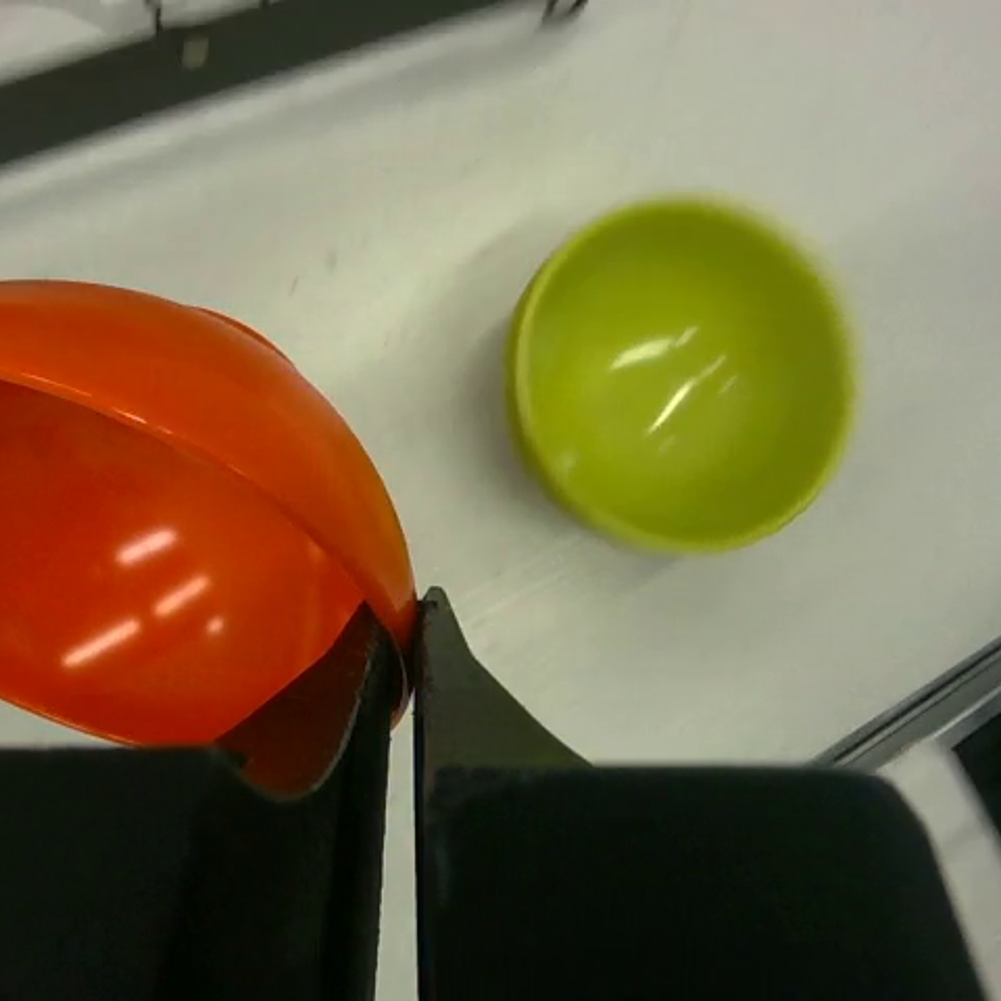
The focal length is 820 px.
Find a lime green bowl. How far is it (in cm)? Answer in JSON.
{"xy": [680, 391], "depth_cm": 29.0}
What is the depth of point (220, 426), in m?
0.101
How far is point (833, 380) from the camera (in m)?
0.256
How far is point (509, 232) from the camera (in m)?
0.297
